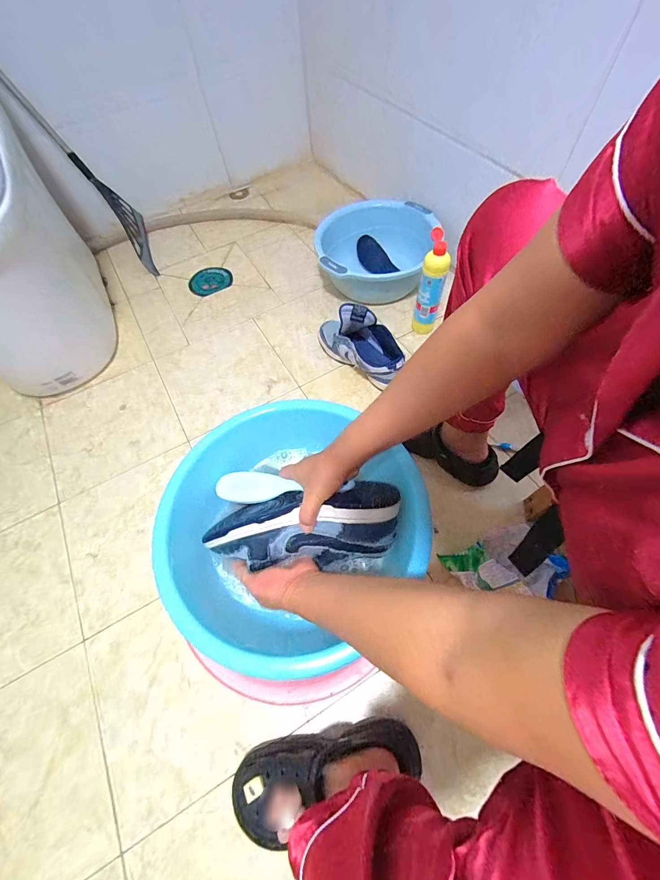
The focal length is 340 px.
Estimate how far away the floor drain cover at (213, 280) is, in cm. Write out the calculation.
Edges: (188, 288), (231, 273)
Real size ≈ 15.7 cm
Size in the image = sqrt((231 - 188)^2 + (288 - 273)^2) = 46 px
Depth = focal length * real size / size in the image = 340 * 15.7 / 46 = 116.0 cm
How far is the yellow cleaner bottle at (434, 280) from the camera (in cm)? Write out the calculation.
Edges: (441, 228), (415, 333)
Real size ≈ 27.0 cm
Size in the image = sqrt((441 - 415)^2 + (333 - 228)^2) = 108 px
Depth = focal length * real size / size in the image = 340 * 27.0 / 108 = 85.0 cm
